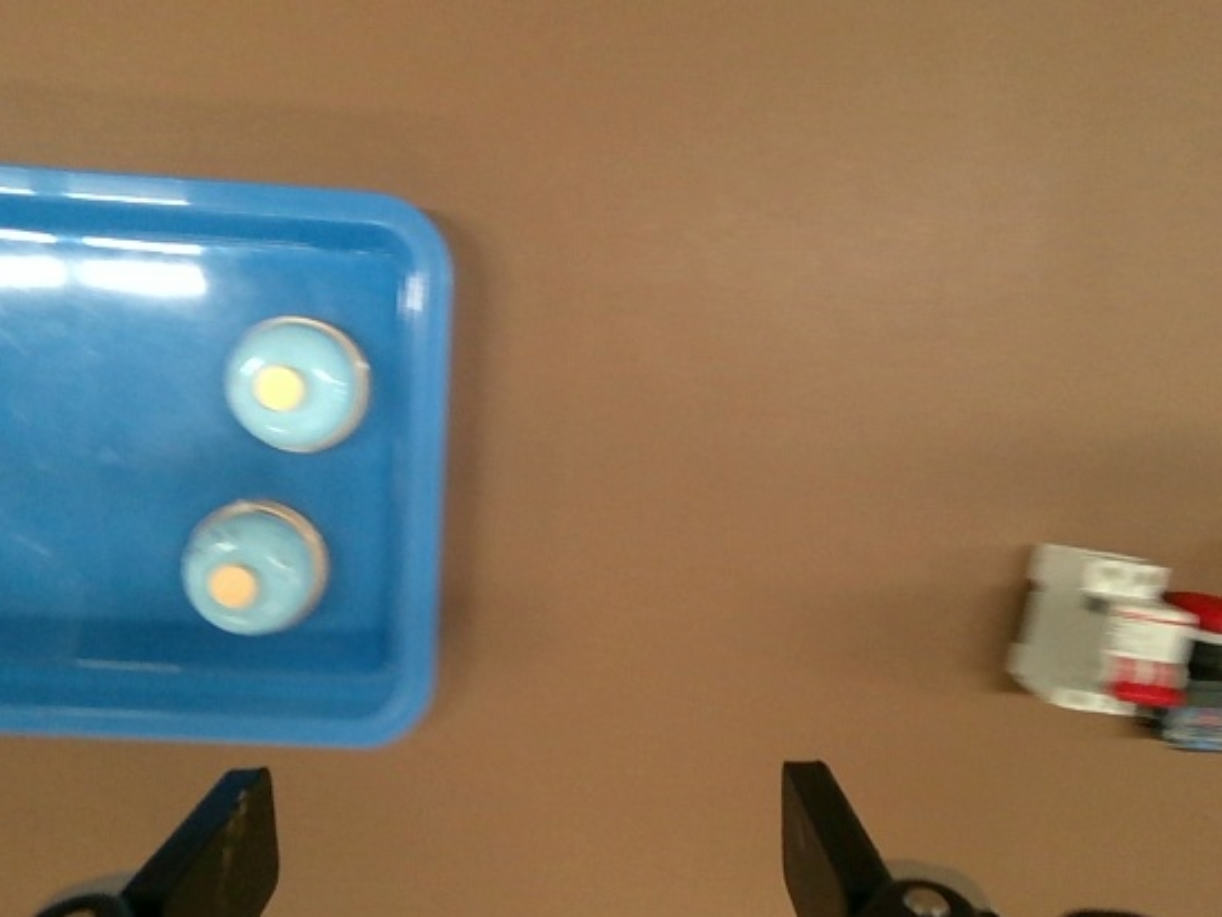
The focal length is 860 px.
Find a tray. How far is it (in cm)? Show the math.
Location: (74, 308)
Endpoints: (138, 737), (162, 179)
Size in pixels = sqrt((162 - 138)**2 + (737 - 179)**2) = 559 px
Real size ~ 26.0 cm
Distance = focal length * real size / size in pixels = 860 * 26.0 / 559 = 40.0 cm
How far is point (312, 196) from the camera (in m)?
0.377
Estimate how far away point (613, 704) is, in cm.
45.2
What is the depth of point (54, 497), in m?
0.420
